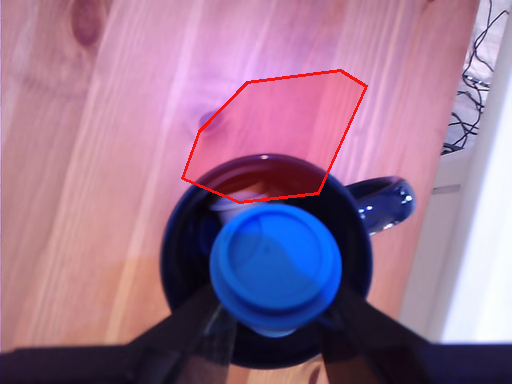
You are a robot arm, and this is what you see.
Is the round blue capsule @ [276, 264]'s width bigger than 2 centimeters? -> yes
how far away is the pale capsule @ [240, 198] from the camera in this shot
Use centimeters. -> 18.6 centimeters
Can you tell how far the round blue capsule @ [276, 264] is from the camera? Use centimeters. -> 9.7 centimeters
